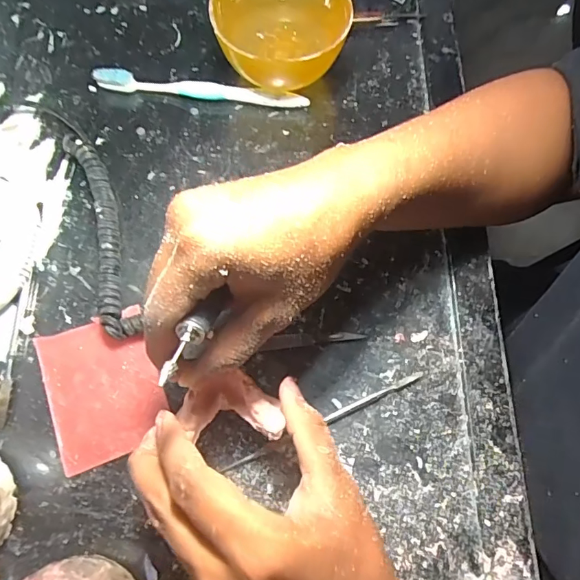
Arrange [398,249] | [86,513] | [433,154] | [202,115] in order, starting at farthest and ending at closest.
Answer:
1. [202,115]
2. [398,249]
3. [86,513]
4. [433,154]

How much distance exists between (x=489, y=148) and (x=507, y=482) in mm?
223

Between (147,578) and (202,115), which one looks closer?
(147,578)

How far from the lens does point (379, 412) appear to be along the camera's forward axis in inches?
12.71

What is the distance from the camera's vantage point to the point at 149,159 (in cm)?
38.6

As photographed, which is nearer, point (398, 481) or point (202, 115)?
point (398, 481)

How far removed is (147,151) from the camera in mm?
389

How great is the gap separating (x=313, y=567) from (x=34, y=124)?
1.318ft

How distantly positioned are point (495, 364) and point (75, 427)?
0.991 ft

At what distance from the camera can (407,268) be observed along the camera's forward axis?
36.0 centimetres

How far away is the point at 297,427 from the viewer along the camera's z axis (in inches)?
9.91

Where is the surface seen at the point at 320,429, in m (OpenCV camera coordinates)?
(0.017, 0.076, 0.250)

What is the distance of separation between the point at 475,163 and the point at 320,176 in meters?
0.111

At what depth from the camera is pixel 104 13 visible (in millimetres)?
440

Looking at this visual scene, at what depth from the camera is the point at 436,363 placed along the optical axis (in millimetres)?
335

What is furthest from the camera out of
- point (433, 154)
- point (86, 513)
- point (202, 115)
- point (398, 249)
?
point (202, 115)

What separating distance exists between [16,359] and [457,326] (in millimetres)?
326

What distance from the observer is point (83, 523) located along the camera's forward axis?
29.7cm

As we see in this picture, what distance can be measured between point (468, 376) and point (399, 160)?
17.0 centimetres

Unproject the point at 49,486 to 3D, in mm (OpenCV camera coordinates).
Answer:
(-160, 130, 303)

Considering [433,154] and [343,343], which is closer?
[433,154]

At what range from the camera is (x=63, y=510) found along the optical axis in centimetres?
29.9

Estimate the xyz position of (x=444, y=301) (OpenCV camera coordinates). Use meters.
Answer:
(0.119, 0.009, 0.352)
